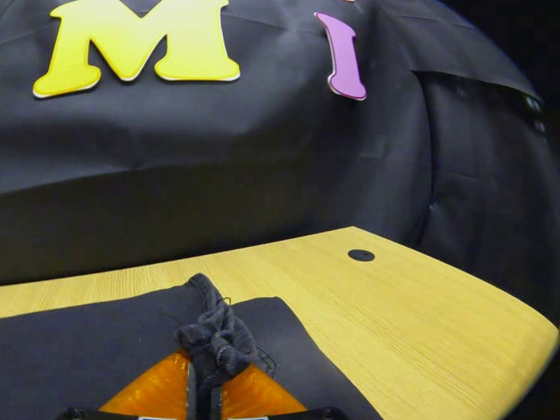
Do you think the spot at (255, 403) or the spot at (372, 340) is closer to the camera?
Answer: spot at (255, 403)
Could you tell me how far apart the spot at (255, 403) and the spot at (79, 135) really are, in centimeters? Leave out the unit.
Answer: 38
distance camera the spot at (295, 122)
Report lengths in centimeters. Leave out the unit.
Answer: 46
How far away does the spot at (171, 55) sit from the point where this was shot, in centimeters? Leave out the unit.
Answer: 31
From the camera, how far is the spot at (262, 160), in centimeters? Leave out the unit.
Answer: 44
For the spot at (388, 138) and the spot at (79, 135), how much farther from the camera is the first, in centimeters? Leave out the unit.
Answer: 39
